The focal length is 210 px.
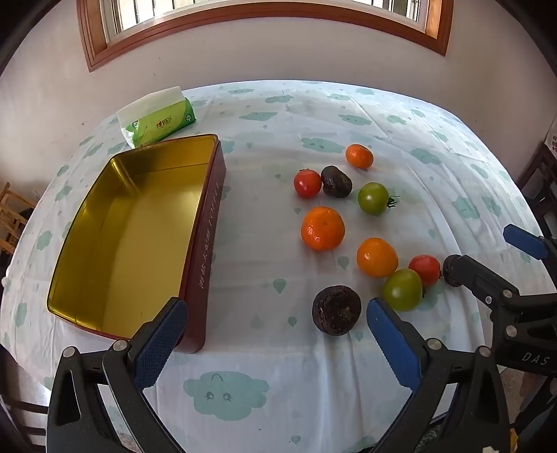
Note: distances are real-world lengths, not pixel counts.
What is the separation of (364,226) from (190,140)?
0.23 meters

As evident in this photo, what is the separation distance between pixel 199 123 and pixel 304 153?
0.724ft

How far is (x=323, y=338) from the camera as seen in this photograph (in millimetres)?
157

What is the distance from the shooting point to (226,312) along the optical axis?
17.1cm

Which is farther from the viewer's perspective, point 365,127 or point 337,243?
point 365,127

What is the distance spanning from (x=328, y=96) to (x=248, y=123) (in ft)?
0.79

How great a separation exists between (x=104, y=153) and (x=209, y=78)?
531 millimetres

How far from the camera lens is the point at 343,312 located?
147 millimetres

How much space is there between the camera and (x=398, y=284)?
0.15 metres

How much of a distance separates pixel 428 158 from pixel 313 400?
1.305 feet

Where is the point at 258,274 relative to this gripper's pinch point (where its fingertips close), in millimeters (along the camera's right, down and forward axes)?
(-16, -1, 60)

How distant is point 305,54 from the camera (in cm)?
57.1

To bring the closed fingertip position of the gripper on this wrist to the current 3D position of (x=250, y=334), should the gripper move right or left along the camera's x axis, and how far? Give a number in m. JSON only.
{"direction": "left", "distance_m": 0.021}

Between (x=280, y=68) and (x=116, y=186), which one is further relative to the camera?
(x=280, y=68)

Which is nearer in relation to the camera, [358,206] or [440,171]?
[358,206]

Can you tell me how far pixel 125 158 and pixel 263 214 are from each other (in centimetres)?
22.1

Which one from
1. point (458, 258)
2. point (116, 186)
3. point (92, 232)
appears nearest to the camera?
point (458, 258)

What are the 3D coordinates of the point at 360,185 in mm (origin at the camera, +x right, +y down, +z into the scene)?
(106, -66, 252)

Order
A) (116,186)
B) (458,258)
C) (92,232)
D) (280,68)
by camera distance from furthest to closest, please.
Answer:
1. (280,68)
2. (116,186)
3. (92,232)
4. (458,258)

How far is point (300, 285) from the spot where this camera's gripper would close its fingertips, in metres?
0.06

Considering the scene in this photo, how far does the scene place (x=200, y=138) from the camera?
236 mm

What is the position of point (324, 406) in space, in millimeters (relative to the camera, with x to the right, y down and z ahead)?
(37, 131, 125)

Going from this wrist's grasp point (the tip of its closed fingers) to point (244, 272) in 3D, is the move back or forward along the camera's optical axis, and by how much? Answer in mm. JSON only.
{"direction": "forward", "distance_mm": 61}

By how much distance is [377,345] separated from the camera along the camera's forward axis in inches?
5.94

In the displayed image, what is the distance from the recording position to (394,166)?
0.905ft

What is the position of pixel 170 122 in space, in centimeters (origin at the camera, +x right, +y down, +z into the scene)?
(-19.3, -20.8, 31.5)

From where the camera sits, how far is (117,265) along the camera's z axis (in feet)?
0.63
